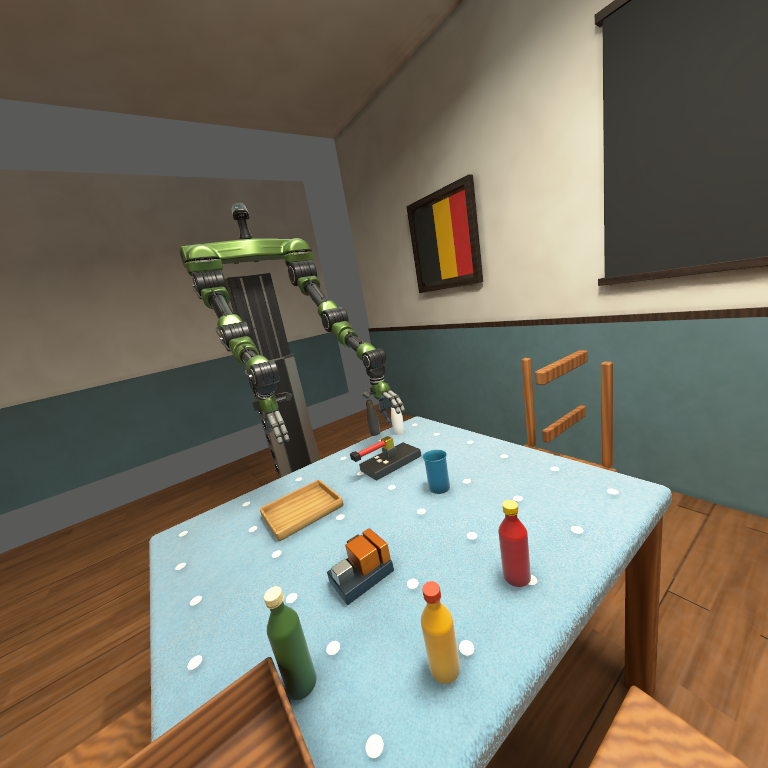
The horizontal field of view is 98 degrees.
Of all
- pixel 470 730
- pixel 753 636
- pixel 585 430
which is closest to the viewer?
pixel 470 730

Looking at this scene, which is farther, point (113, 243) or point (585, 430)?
point (113, 243)

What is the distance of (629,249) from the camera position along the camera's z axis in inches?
68.80

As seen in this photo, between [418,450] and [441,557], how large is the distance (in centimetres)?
51.0

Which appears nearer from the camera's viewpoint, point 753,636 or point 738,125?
point 753,636

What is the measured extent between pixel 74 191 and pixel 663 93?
476.5 centimetres

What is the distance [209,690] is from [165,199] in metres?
4.642

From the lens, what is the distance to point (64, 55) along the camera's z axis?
6.481ft

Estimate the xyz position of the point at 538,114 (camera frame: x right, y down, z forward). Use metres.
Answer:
(0.908, -1.584, 1.948)

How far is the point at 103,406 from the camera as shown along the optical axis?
361.4 centimetres

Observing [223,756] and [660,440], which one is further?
[660,440]

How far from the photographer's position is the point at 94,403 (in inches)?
140.47

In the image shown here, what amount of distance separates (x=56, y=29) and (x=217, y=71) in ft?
2.762

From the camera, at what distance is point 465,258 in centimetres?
259.4

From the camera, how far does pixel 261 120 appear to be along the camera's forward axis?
298.3 cm

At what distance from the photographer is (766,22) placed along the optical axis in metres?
1.226

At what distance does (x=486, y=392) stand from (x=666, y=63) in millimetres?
2063

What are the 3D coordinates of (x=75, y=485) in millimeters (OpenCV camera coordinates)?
(-3303, 1087, 3550)

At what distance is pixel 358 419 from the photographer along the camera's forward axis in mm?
4060

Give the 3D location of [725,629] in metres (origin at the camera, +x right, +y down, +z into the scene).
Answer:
(1.250, 0.898, 1.213)

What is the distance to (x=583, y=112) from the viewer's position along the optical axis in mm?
1776

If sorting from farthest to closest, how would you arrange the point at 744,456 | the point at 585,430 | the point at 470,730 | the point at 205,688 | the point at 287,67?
1. the point at 287,67
2. the point at 585,430
3. the point at 744,456
4. the point at 205,688
5. the point at 470,730

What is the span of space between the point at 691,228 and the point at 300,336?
13.848 ft
